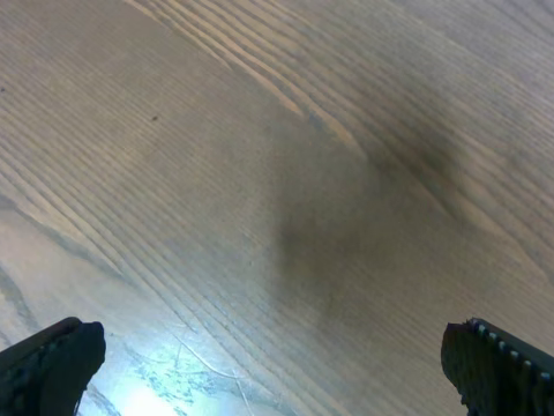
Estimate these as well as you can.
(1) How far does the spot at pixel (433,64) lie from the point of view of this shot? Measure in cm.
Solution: approximately 32.2 centimetres
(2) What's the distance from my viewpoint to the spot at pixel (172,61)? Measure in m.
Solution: approximately 0.317 metres
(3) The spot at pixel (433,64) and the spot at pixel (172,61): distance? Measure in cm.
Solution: approximately 22.3 centimetres
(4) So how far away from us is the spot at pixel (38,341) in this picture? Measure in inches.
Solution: approximately 3.0 inches
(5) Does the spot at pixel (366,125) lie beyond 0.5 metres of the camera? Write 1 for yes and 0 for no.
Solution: 0
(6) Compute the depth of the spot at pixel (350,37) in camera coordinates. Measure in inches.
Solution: approximately 12.9 inches
